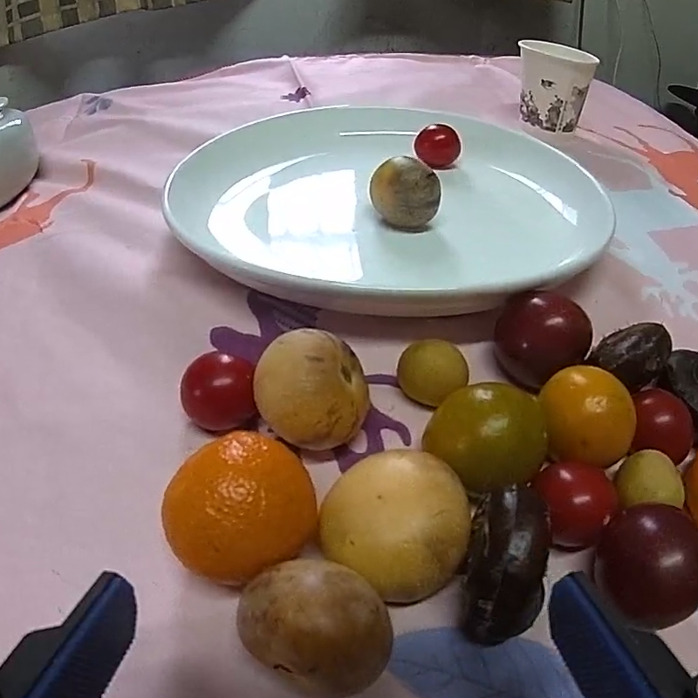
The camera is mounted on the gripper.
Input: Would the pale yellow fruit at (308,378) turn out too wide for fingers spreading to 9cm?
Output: Nope.
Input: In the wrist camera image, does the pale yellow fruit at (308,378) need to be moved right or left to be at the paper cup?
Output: Right.
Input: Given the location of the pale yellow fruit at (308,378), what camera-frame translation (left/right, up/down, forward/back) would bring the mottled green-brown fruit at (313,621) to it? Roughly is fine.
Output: Left 0cm, up 6cm and forward 5cm.
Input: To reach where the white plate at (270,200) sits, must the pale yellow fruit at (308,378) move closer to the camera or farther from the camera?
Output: Farther.
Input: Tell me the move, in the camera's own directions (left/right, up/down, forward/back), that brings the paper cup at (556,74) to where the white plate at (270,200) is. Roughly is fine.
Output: Left 22cm, down 15cm and back 4cm.
